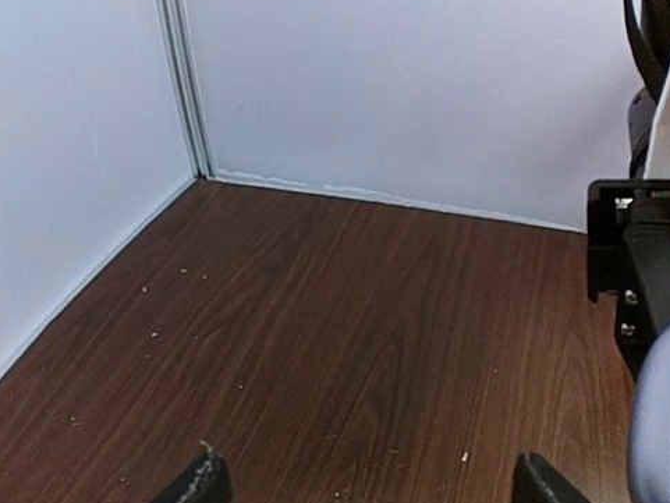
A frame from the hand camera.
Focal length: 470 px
- which nearer the point at (667, 421) or the point at (596, 135): point at (667, 421)
- the point at (446, 273) or the point at (14, 495) farther away: point at (446, 273)
- the point at (280, 101) compared to the point at (364, 415), nearer: point at (364, 415)
- the point at (479, 424) depth (metres): 0.39
